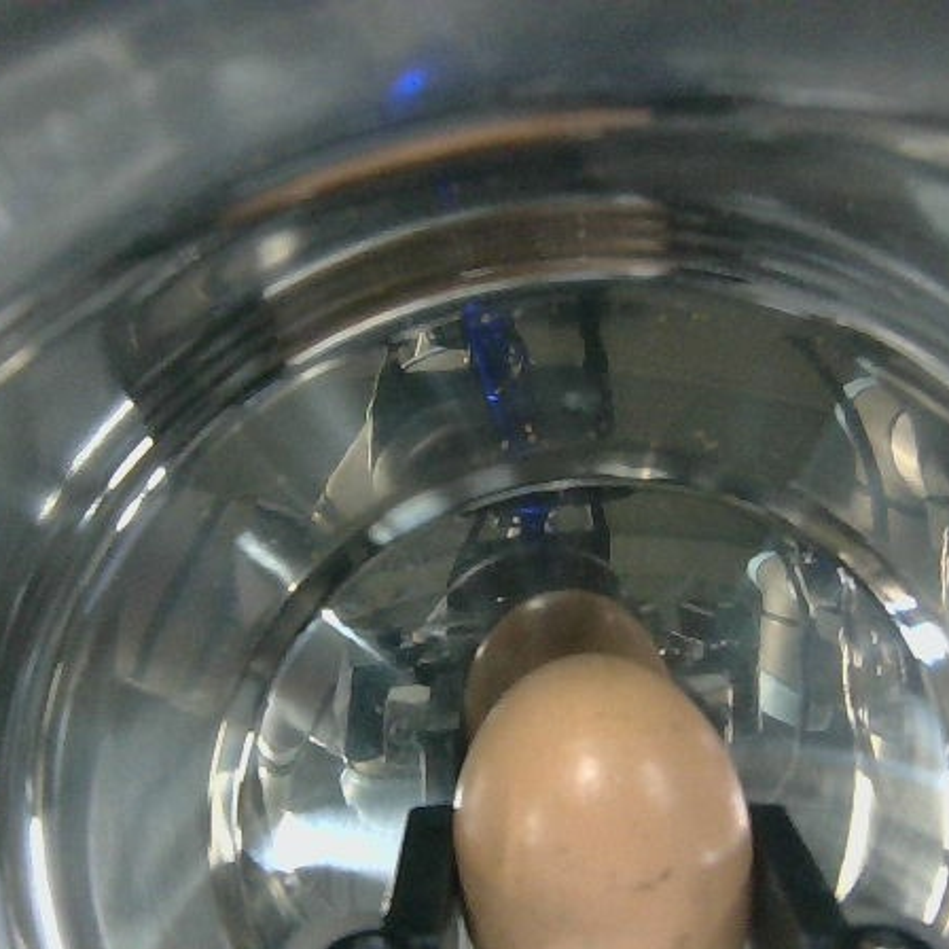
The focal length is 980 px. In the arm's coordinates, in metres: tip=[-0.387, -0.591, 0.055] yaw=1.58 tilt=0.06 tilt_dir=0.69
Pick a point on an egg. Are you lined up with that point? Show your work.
Egg: pixel (598, 814)
Where the gripper would land: (596, 863)
Error right in the image ≈ -0.003 m
Error up in the image ≈ 0.023 m
Image right, in the arm's axes = (cos(yaw), sin(yaw)) = (cos(1.58), sin(1.58)) = (-0.009, 1.000)
Image up, in the arm's axes = (-sin(yaw), cos(yaw)) = (-1.000, -0.009)
Move = error right × image right + error up × image up = -0.003 × (-0.009, 1.000) + 0.023 × (-1.000, -0.009) = (-0.023, -0.003) m
Goal = tip + move = (-0.387, -0.591) + (-0.023, -0.003) = (-0.410, -0.594) m
Distance to move = √((-0.023)² + (-0.003)²) = 0.023 m
Lined up (within 0.02 m)? 0.023 ≥ 0.02, so no
